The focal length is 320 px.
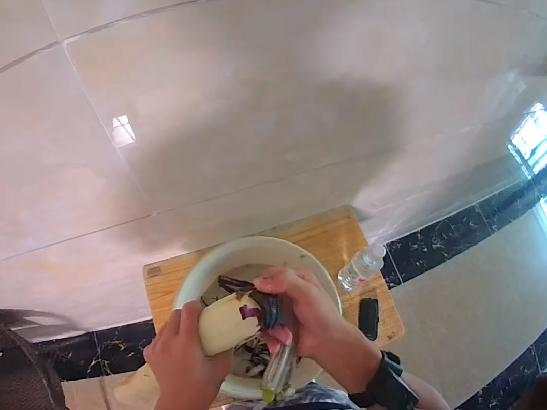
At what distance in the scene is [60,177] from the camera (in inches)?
15.52

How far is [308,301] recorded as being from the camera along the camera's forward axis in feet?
1.07

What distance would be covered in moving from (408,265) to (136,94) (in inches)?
68.06

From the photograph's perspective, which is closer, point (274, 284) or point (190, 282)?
point (274, 284)

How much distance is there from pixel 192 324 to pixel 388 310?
0.63m

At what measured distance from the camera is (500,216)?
194.5cm

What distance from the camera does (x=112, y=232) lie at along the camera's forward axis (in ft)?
1.97

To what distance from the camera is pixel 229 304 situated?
31.8cm

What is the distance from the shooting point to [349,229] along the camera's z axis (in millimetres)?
880

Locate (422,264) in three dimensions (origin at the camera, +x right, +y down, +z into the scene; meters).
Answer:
(0.881, 0.341, 1.706)

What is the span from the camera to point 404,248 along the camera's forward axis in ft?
5.76

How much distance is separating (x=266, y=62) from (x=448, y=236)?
1870 mm

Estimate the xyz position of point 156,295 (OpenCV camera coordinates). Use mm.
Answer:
(-291, 230, 744)

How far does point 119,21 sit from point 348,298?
785 mm

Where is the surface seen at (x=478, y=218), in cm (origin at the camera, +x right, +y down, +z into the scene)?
(145.4, 9.3, 191.3)

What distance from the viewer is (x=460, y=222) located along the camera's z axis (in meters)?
1.88

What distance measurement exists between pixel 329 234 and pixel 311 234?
0.05 m

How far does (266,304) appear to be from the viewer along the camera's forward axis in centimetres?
30.0

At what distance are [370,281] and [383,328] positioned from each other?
13.5 centimetres
